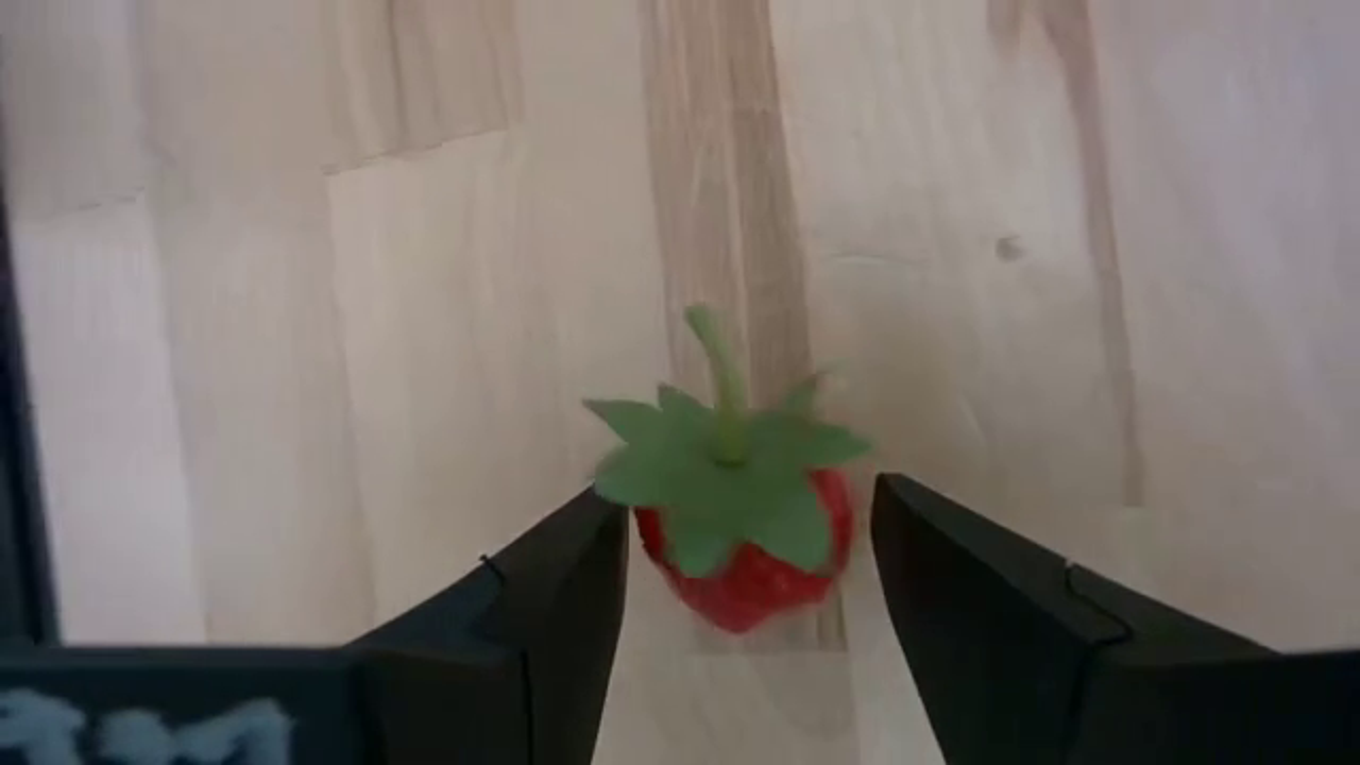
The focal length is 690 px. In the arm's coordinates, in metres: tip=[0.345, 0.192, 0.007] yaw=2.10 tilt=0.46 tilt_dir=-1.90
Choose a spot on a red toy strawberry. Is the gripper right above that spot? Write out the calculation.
Red toy strawberry: pixel (734, 528)
Spot straight below the gripper: (748, 502)
Error right in the image ≈ 0.002 m
Error up in the image ≈ -0.001 m
Image right, in the arm's axes = (cos(yaw), sin(yaw)) = (cos(2.10), sin(2.10)) = (-0.505, 0.863)
Image up, in the arm's axes = (-sin(yaw), cos(yaw)) = (-0.863, -0.505)
Move = error right · image right + error up · image up = 0.002 · (-0.505, 0.863) + (-0.001) · (-0.863, -0.505) = (0.000, 0.002) m
Goal = tip + move = (0.345, 0.192) + (0.000, 0.002) = (0.345, 0.194) m
Length of the move = √(0.000² + 0.002²) = 0.002 m
Lined up (within 0.02 m)? 0.002 < 0.02, so yes
